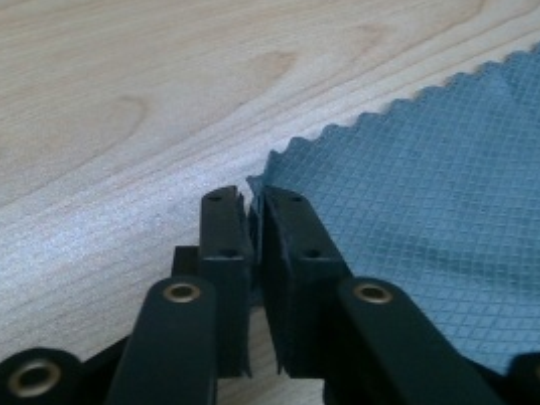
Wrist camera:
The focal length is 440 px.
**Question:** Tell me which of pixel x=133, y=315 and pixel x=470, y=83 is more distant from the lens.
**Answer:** Pixel x=470, y=83 is the farther one.

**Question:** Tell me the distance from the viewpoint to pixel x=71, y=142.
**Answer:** It's about 11.5 cm away.

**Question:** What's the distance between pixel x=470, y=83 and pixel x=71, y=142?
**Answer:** ~12.5 cm

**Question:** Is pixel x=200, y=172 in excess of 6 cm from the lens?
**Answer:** yes

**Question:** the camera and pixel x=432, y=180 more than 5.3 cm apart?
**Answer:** yes

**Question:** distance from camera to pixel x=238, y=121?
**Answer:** That's 12.9 cm.

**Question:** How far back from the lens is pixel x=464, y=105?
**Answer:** 14.3 cm or so.

